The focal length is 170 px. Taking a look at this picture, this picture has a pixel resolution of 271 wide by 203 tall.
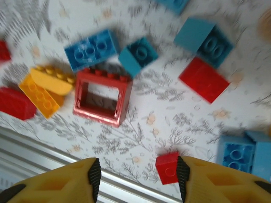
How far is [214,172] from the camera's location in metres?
0.070

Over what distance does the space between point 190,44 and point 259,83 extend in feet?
0.324

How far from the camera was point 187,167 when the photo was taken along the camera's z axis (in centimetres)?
7.6

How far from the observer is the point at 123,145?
0.245 metres

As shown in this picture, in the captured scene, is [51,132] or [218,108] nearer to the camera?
[218,108]

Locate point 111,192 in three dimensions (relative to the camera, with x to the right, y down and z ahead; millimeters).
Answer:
(-41, 150, 269)

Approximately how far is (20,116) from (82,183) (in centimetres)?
23.3

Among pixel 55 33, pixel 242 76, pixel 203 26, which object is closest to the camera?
pixel 203 26

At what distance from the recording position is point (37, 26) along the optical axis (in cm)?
23.1

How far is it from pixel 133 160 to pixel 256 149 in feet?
0.513

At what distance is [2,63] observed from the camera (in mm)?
249

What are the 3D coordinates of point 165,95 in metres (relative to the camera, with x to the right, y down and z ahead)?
(0.038, -0.007, 0.216)

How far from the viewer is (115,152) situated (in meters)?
0.251

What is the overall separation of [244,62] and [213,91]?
0.168 ft

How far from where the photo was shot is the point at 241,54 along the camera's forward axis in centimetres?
18.8

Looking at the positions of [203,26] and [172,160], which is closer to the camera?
[203,26]

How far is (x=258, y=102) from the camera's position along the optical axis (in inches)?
7.69
